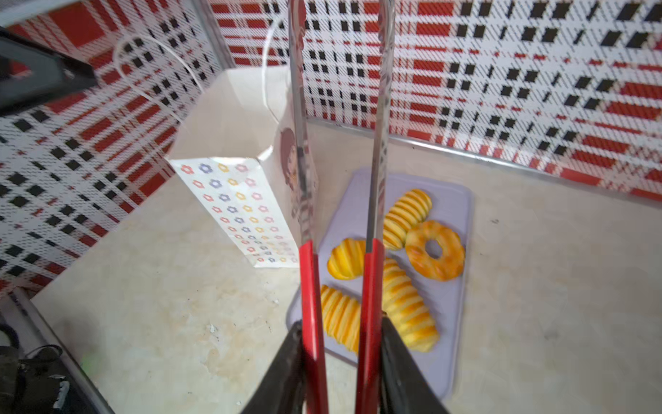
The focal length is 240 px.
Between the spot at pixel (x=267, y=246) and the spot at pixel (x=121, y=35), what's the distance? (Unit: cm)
61.4
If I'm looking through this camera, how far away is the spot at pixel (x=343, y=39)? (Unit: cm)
58.0
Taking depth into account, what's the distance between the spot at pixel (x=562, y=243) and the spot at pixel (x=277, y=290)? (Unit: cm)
52.2
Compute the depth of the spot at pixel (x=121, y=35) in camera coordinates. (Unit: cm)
58.9
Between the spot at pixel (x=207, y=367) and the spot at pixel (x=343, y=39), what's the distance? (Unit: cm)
68.9
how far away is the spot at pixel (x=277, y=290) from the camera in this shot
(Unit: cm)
46.4
